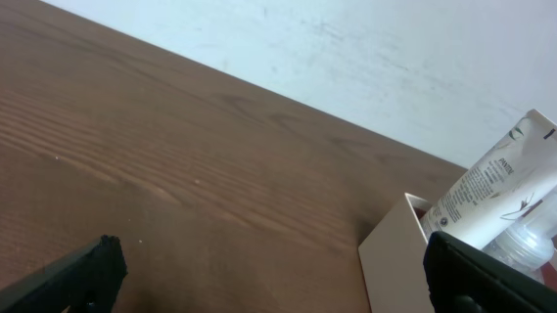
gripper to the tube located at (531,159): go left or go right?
Right
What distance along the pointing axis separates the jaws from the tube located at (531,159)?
About 12.5 centimeters
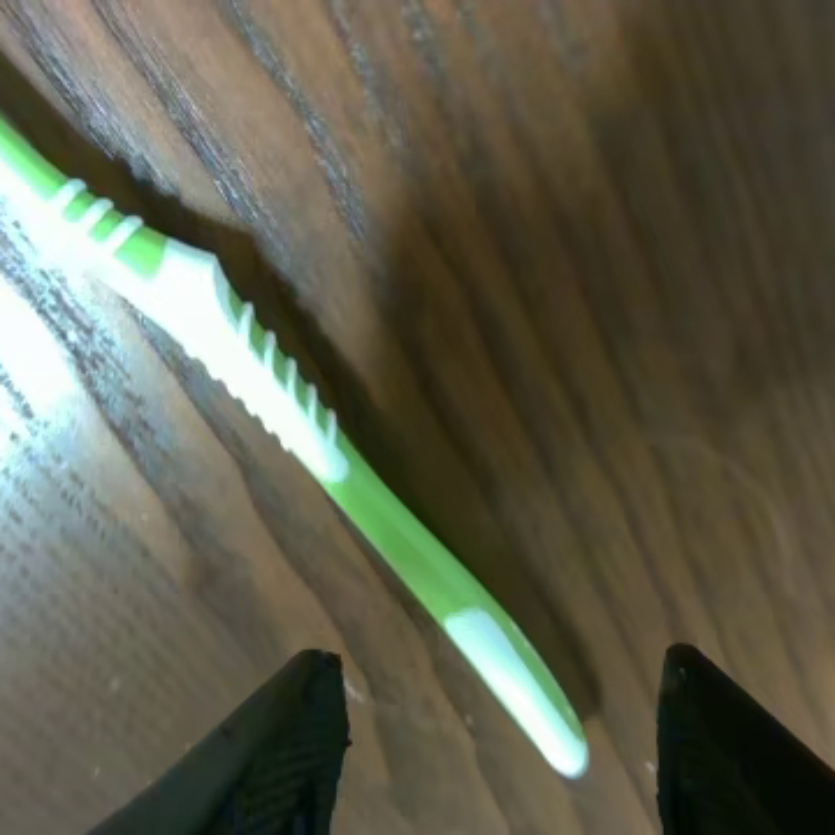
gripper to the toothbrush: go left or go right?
Left
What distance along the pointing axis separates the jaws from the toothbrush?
About 2.8 centimeters
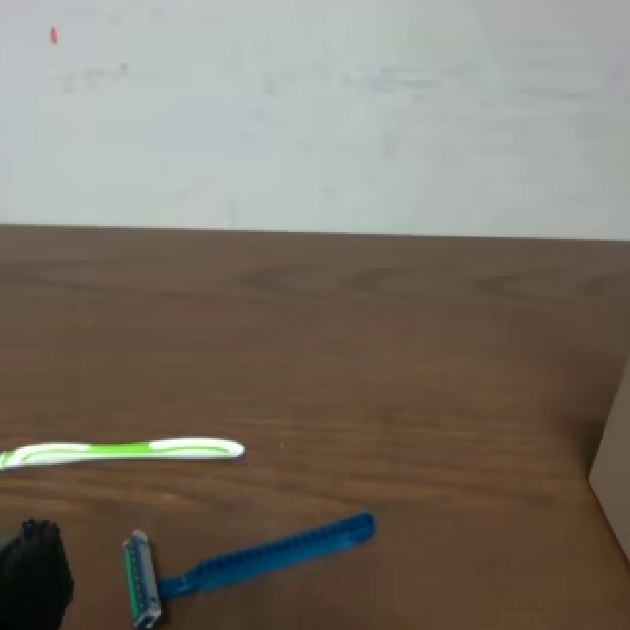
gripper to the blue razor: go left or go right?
Left
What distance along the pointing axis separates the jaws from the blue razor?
About 14.0 centimeters
